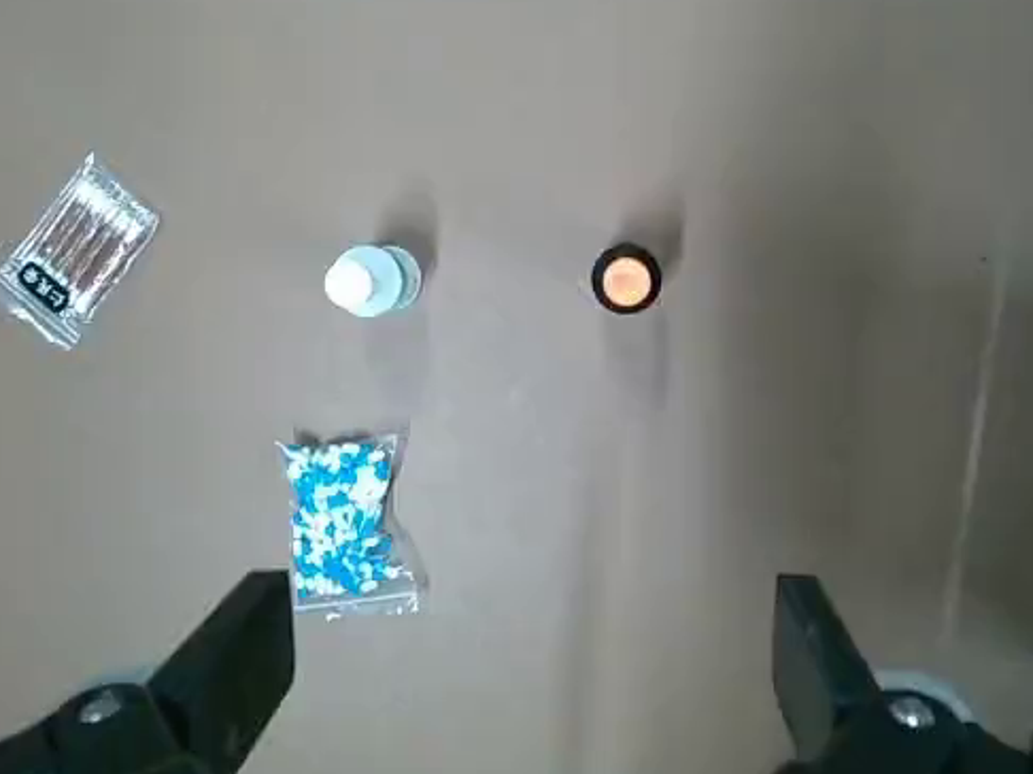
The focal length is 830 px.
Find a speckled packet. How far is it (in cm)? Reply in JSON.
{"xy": [94, 228], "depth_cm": 60.7}
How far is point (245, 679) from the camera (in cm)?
12.2
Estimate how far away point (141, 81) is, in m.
0.597
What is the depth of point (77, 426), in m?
0.619
